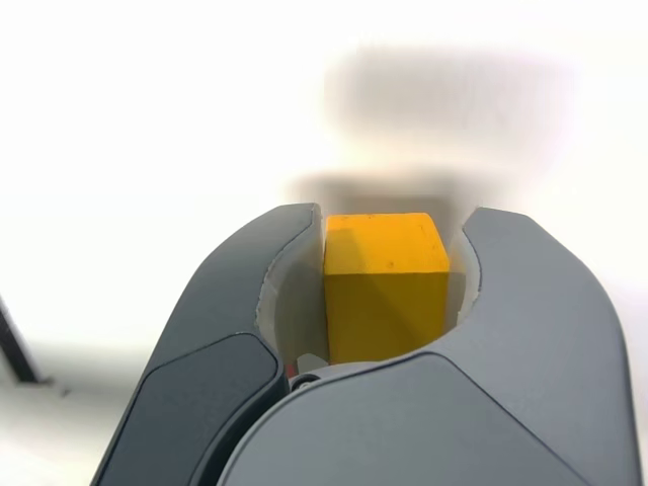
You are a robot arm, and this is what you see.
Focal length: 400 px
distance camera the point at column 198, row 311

About 81 mm.

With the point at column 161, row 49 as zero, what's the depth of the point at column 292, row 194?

About 30 mm.

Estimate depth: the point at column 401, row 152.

About 180 mm.

